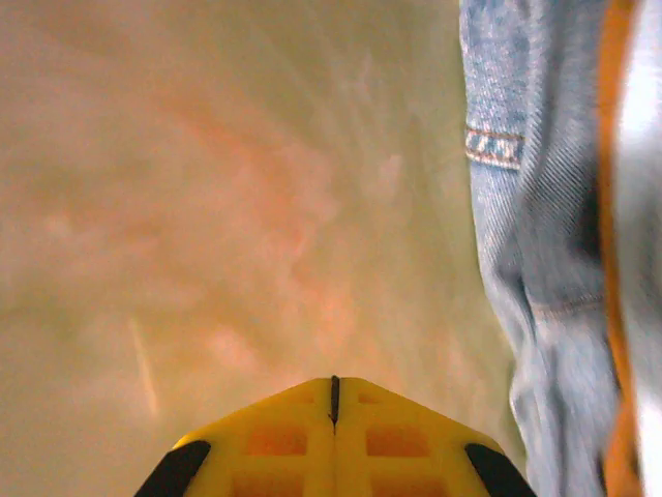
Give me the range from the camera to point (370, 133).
12 cm
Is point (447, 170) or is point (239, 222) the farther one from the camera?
point (447, 170)
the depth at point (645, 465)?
13 cm
